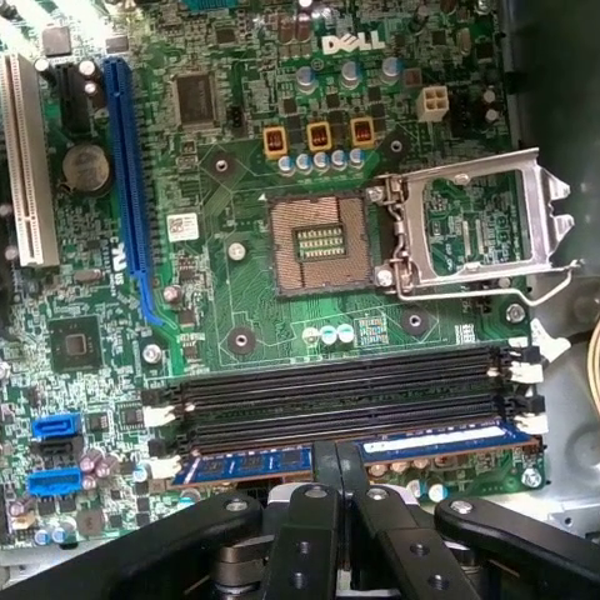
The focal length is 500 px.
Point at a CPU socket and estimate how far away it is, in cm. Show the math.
Location: (319, 244)
Opposite edges: (314, 196), (326, 292)
Size in pixels = sqrt((326 - 314)^2 + (292 - 196)^2) = 97 px
True size ≈ 4.1 cm
Distance from the camera = focal length * true size / size in pixels = 500 * 4.1 / 97 = 21.1 cm
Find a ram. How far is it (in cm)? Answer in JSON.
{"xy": [439, 445], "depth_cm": 18.5}
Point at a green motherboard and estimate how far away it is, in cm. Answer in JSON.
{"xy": [224, 313], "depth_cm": 21.3}
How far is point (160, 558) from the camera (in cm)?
8.9
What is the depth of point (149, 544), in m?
0.09
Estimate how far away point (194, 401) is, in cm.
20.8
